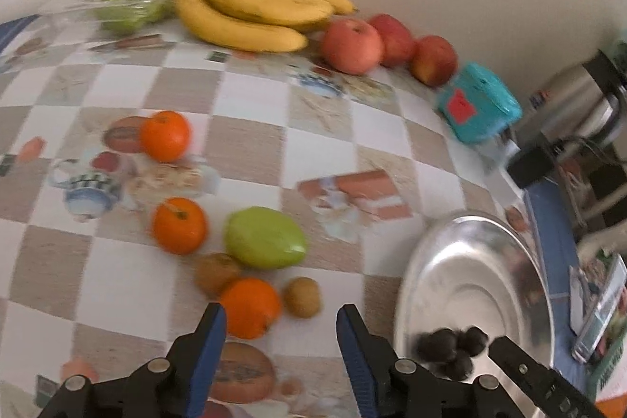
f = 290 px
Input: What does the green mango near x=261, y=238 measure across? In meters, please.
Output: 0.050m
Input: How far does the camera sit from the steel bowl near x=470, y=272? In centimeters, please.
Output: 23.6cm
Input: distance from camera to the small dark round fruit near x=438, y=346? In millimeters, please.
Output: 184mm
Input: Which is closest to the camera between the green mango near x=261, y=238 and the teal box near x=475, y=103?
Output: The green mango
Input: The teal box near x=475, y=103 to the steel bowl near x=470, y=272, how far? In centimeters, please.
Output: 20.4cm
